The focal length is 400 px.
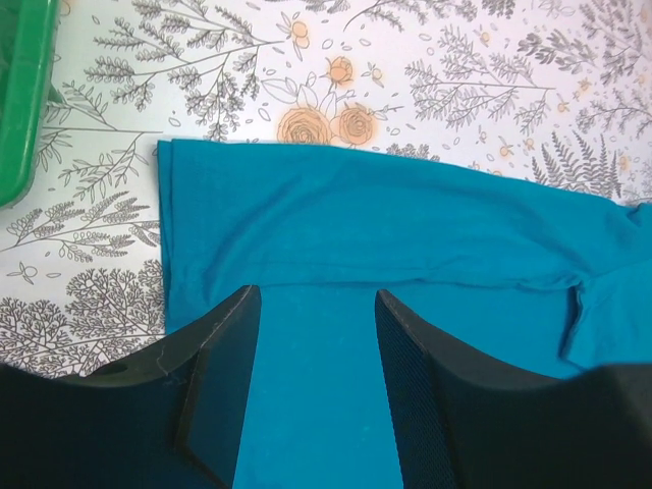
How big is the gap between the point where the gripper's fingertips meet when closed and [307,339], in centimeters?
13.2

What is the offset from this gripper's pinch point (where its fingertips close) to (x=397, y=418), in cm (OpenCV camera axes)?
(2.2, 2.7, -4.4)

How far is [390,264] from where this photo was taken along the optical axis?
0.960 feet

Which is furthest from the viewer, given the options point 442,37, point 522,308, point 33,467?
point 522,308

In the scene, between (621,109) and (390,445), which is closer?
(390,445)

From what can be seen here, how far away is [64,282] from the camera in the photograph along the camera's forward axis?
0.711 ft

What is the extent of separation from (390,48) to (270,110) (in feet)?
0.360

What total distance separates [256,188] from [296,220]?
34 mm

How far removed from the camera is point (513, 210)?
13.31 inches

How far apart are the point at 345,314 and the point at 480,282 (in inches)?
4.86

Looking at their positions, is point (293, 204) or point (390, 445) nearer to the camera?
point (293, 204)

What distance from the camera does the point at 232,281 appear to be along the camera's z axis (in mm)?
250

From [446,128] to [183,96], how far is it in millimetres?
201

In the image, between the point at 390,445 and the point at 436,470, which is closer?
the point at 436,470

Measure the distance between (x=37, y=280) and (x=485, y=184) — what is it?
0.315 metres

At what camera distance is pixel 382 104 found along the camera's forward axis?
294mm

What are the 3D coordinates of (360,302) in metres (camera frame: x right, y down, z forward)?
(0.030, 0.039, 0.288)

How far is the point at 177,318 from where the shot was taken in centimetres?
23.9

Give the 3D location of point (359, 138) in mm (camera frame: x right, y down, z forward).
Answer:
(30, -79, 287)

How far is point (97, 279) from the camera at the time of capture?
223 mm

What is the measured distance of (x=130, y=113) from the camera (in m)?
0.228

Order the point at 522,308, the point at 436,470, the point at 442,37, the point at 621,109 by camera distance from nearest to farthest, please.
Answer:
1. the point at 436,470
2. the point at 442,37
3. the point at 522,308
4. the point at 621,109

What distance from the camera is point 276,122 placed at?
0.262 m

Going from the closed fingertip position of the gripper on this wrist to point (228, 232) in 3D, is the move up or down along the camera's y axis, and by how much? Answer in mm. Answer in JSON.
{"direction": "up", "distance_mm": 27}

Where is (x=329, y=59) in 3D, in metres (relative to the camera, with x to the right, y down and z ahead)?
(0.008, -0.131, 0.277)

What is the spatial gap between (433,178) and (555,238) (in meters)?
0.144

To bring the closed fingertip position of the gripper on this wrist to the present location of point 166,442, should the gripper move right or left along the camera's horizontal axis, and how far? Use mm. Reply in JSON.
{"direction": "left", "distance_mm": 23}
